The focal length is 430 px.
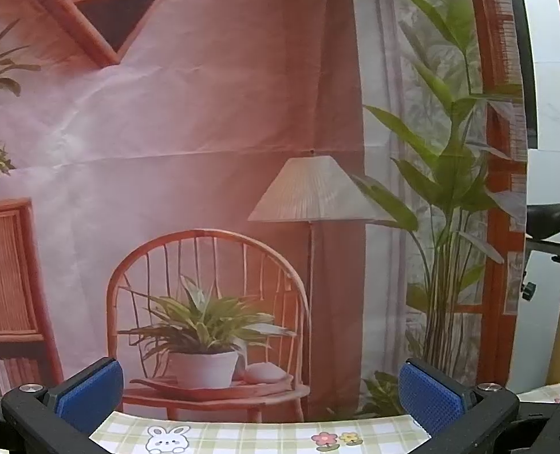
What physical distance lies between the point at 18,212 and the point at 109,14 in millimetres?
426

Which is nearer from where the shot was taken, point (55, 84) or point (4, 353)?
point (55, 84)

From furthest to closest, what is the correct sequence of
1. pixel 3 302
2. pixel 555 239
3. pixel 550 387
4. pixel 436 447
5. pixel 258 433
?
pixel 555 239 → pixel 3 302 → pixel 550 387 → pixel 258 433 → pixel 436 447

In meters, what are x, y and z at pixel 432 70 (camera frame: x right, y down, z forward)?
(0.301, -0.314, 0.772)

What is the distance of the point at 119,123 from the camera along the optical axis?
0.736m

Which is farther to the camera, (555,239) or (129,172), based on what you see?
(555,239)

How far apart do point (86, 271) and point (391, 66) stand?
706 mm

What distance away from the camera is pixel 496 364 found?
86.3 centimetres

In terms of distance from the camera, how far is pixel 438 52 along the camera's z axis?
2.521 feet

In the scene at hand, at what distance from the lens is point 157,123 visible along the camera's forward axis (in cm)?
74.3

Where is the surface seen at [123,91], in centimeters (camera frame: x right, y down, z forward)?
(-28.5, -25.5, 72.8)

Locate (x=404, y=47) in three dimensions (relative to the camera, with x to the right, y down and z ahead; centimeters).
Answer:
(24.4, -35.4, 76.2)

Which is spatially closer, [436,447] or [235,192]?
[436,447]

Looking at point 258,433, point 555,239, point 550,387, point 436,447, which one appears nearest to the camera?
point 436,447

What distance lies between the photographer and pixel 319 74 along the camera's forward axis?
755 mm

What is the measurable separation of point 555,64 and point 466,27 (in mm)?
625

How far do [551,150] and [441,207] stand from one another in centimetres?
70.6

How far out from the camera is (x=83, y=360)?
792mm

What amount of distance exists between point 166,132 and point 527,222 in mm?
928

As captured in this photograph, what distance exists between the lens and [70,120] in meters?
0.725

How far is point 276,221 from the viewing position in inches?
30.96

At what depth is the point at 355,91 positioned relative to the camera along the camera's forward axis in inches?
30.16

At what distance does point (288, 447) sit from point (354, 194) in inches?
18.19
